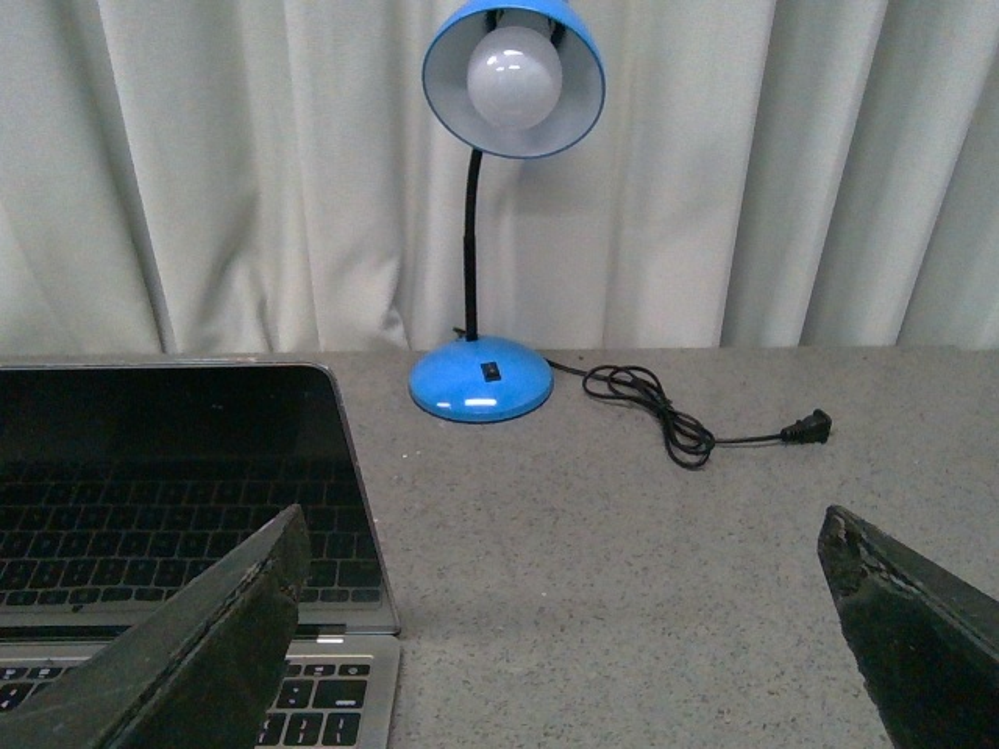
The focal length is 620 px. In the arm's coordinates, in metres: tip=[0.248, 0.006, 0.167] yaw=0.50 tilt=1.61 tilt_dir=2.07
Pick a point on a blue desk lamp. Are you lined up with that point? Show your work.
Blue desk lamp: at (515, 85)
Going straight down, the gripper lands: below the image
Error right in the image ≈ 0.002 m
Error up in the image ≈ 0.334 m
Image right, in the arm's axes = (cos(yaw), sin(yaw)) = (cos(0.50), sin(0.50)) = (0.878, 0.479)
Image up, in the arm's axes = (-sin(yaw), cos(yaw)) = (-0.479, 0.878)
Move = error right × image right + error up × image up = 0.002 × (0.878, 0.479) + 0.334 × (-0.479, 0.878) = (-0.158, 0.294) m
Goal = tip + move = (0.248, 0.006) + (-0.158, 0.294) = (0.090, 0.300) m
Length of the move = √((-0.158)² + 0.294²) = 0.334 m
Lined up (within 0.02 m)? 0.334 ≥ 0.02, so no
